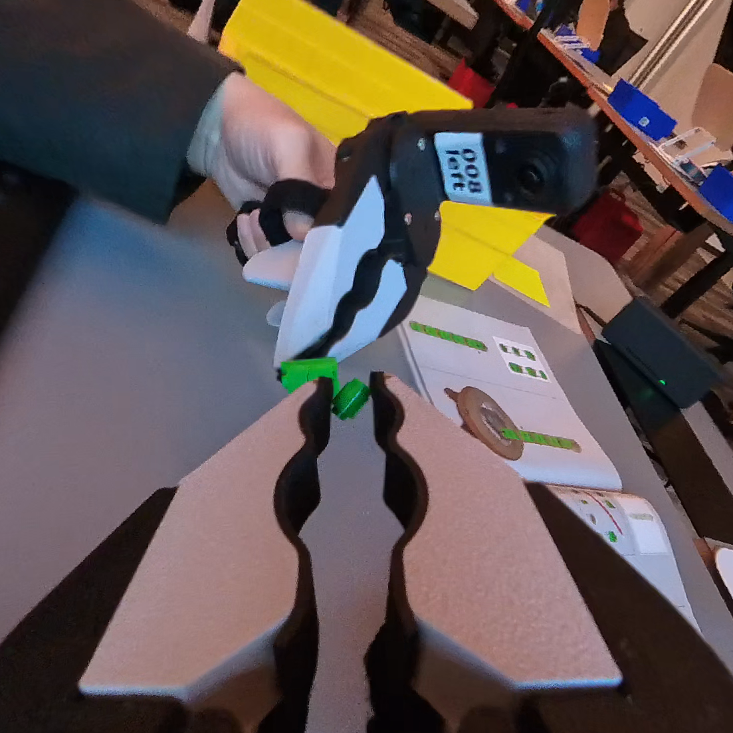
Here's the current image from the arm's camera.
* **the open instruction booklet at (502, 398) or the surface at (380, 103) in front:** The open instruction booklet at (502, 398)
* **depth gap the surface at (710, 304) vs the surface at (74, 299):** 4.03 metres
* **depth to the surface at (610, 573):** 0.08 metres
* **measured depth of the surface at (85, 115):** 0.29 metres
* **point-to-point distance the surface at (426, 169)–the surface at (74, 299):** 0.20 metres
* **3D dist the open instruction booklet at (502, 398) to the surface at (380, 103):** 0.36 metres
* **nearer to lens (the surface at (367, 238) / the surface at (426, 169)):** The surface at (367, 238)
